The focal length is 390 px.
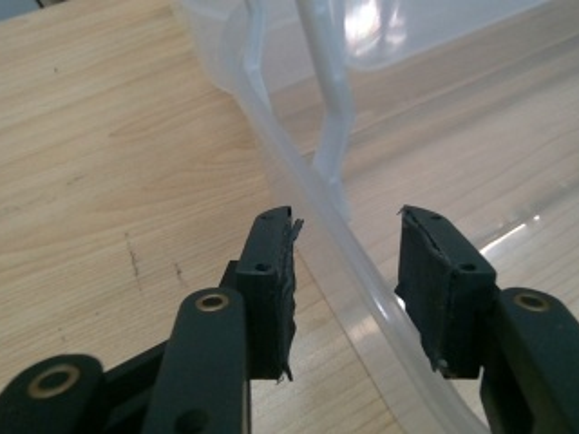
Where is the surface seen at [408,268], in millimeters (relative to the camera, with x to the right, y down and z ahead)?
(32, 14, 103)

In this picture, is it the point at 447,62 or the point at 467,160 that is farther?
the point at 447,62

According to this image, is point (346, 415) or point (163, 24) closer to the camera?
point (346, 415)

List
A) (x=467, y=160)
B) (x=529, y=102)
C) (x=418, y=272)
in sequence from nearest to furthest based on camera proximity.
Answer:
(x=418, y=272)
(x=467, y=160)
(x=529, y=102)

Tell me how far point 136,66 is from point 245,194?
0.153 metres

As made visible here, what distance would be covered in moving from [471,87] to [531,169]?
0.243 feet

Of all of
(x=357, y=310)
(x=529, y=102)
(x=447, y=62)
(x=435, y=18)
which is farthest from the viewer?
(x=435, y=18)

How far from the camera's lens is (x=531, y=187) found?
0.726ft

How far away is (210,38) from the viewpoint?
12.09 inches

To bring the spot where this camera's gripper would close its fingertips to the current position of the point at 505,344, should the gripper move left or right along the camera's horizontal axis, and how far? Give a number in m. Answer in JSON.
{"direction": "right", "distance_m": 0.022}

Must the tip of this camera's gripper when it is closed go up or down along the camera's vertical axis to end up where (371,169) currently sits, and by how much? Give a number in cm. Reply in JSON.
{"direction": "up", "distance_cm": 3.6}

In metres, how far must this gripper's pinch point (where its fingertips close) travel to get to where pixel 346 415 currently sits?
0.099

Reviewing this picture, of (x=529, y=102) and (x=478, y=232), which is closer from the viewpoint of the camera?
(x=478, y=232)

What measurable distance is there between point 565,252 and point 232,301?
7.90 inches

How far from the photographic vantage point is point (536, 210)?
21.3 cm

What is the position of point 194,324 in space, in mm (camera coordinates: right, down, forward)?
(-16, 18, 67)

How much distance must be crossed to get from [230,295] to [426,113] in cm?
22.6

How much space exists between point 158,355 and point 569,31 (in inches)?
14.29

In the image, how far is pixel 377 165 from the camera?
0.238 metres

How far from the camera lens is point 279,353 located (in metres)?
0.080

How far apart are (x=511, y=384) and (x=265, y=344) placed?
0.045m

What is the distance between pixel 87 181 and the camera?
0.826ft

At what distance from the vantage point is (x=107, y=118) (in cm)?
27.9

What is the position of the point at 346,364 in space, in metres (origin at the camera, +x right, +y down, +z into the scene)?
(0.027, 0.069, 0.182)

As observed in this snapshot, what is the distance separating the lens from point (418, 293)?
0.092 meters

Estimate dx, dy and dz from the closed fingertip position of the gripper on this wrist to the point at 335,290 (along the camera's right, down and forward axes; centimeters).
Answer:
(0.9, 3.0, 8.7)

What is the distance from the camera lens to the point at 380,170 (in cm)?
23.6
